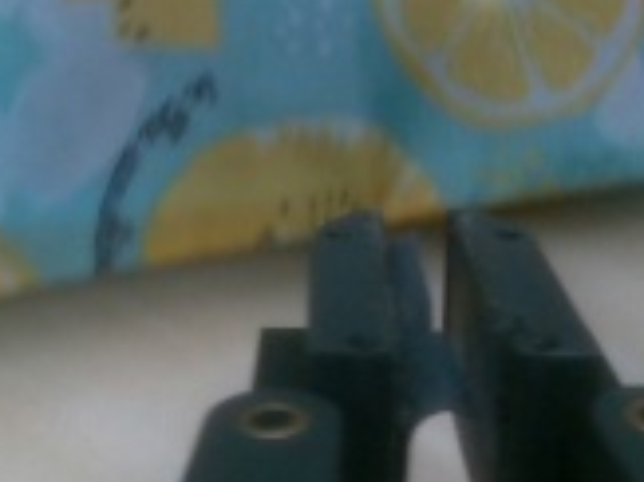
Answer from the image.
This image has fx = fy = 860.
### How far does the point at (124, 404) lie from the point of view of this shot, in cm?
14.1

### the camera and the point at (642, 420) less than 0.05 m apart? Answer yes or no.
No

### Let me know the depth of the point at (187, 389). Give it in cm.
14.2

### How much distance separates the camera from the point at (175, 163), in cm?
15.1

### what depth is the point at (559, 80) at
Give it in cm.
15.8

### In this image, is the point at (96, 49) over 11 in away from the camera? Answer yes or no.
No

